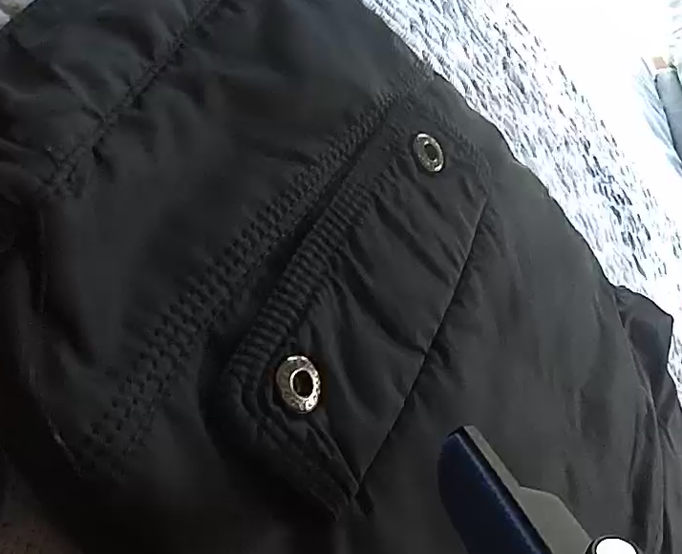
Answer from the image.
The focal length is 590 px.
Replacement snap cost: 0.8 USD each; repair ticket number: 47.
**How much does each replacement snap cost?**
Each replacement snap costs 0.8 USD.

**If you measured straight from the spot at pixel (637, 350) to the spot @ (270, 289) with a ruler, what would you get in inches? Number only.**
10

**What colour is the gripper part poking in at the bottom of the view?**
It is dark blue and grey.

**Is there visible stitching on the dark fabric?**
Yes, rows of stitching run along its seams.

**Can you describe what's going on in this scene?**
A dark garment with stitched seams and a pocket fastened with metal snaps fills most of the view. It lies on a white surface with dark speckles, and part of a gripper reaches in from the bottom right.

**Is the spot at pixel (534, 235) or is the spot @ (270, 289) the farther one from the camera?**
spot at pixel (534, 235)

